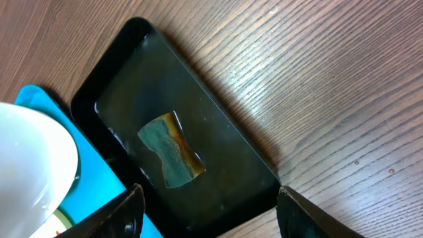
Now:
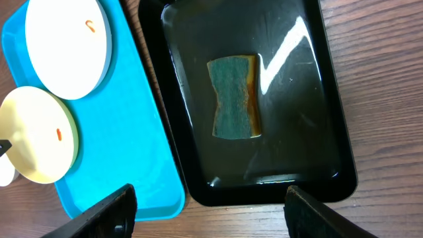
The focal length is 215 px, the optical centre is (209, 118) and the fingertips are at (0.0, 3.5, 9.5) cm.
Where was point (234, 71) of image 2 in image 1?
[157, 132]
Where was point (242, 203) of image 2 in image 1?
[222, 232]
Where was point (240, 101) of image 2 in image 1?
[173, 152]
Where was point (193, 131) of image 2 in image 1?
[157, 189]
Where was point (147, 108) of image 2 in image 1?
[114, 183]
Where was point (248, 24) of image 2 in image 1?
[157, 90]
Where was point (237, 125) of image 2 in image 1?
[179, 172]
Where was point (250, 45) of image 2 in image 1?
[165, 105]
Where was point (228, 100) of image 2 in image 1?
[162, 156]
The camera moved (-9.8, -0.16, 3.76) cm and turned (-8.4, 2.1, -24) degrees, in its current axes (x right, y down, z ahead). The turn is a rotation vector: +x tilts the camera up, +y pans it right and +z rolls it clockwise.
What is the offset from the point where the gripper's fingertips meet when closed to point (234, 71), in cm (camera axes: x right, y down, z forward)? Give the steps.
Match in image 1: (157, 132)
Lens distortion: small
Corrected for the turn = (157, 132) rotated by (8.4, -2.1, 24) degrees = (154, 77)
Parallax in x = 154 - 234 = -80 px
Pixels from centre = 154 - 209 = -55 px
Depth = (focal length · move right - pixels from centre · move ahead) / parallax = (215 · (-9.8) - (-55) · 3.76) / (-80) = (-2107 - (-206.8)) / (-80) = -1900.2 / (-80) = 23.8 cm
Right of the camera = (x - centre x) · depth / focal length = (234 - 209) · 23.8 / 215 = 2.8 cm
Down from the camera = (y - centre y) · depth / focal length = (71 - 118) · 23.8 / 215 = -5.2 cm
From the fingertips = (right, down, depth) - fingertips = (2.8, -5.2, 23.8) - (0.0, 3.5, 9.5) = (2.8, -8.7, 14.3) cm
Between the fingers? no
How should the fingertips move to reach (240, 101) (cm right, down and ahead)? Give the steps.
Match in image 1: (173, 152)
Lens distortion: small
Corrected for the turn = (173, 152) rotated by (8.4, -2.1, 24) degrees = (161, 102)
Parallax in x = 161 - 240 = -79 px
Pixels from centre = 161 - 209 = -48 px
Depth = (focal length · move right - pixels from centre · move ahead) / parallax = (215 · (-9.8) - (-48) · 3.76) / (-79) = (-2107 - (-180.48)) / (-79) = -1926.52 / (-79) = 24.4 cm
Right of the camera = (x - centre x) · depth / focal length = (240 - 209) · 24.4 / 215 = 3.5 cm
Down from the camera = (y - centre y) · depth / focal length = (101 - 118) · 24.4 / 215 = -1.9 cm
From the fingertips = (right, down, depth) - fingertips = (3.5, -1.9, 24.4) - (0.0, 3.5, 9.5) = (3.5, -5.4, 14.9) cm
Between the fingers? no
